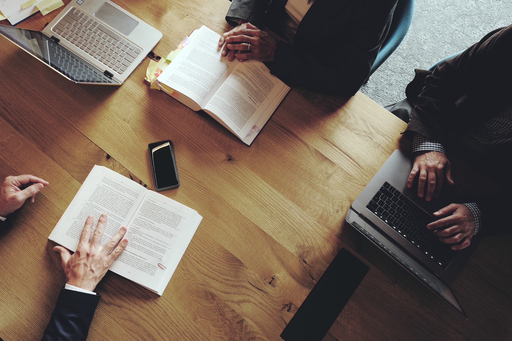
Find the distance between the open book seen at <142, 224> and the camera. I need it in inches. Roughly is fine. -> I'd say 35 inches.
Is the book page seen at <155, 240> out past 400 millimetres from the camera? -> yes
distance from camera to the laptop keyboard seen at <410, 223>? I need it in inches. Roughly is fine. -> About 34 inches.
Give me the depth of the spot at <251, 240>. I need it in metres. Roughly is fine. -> I'd say 0.89 metres.
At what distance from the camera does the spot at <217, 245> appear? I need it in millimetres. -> 885 millimetres or so.
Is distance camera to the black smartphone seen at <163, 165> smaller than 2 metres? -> yes
